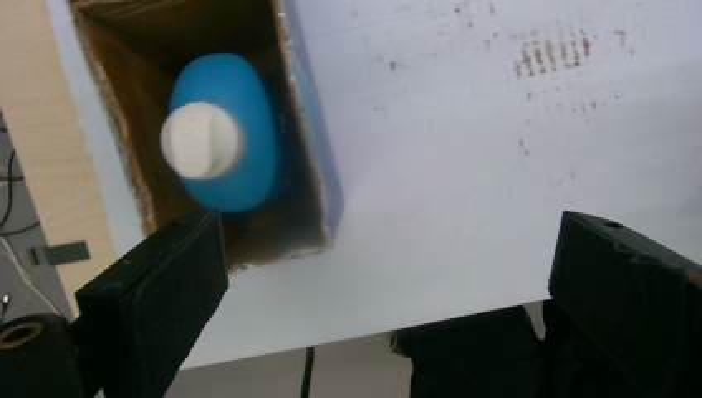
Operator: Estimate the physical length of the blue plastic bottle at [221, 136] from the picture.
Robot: Approximately 8.4cm.
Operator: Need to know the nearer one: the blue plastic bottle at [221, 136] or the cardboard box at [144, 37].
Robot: The closer one is the blue plastic bottle.
